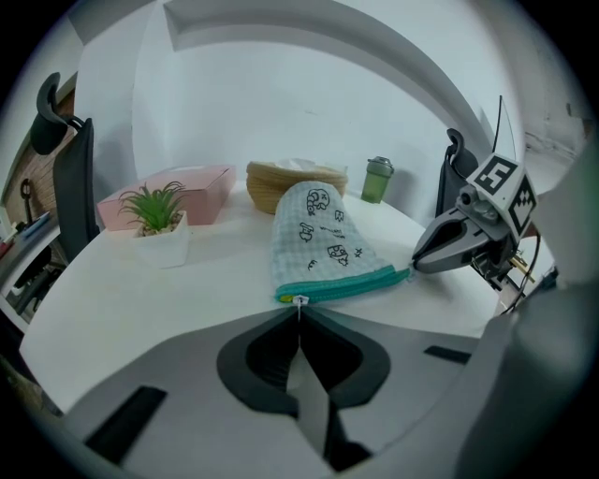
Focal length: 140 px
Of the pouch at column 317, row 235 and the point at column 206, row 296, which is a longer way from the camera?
the pouch at column 317, row 235
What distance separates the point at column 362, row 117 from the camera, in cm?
46.6 centimeters
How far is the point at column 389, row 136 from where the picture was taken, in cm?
52.0 centimeters
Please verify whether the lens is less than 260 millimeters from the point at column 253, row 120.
no
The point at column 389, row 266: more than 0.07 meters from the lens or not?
yes
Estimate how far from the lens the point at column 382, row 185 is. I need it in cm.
40.7 centimeters
